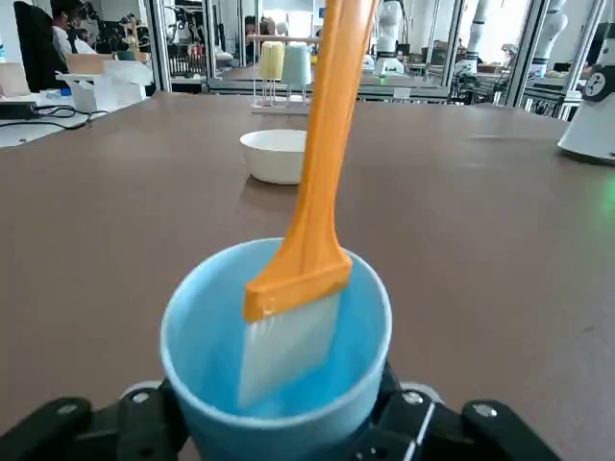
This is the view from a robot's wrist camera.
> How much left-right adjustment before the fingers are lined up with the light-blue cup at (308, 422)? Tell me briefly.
Probably 0.9 cm to the right.
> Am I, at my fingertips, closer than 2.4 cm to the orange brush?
nope
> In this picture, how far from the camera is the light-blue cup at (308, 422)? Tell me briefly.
Looks like 8.3 cm.
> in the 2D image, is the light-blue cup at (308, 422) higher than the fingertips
Nope.
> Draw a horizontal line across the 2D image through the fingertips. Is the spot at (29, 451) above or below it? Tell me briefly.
In the 2D image, the spot at (29, 451) is below the fingertips.
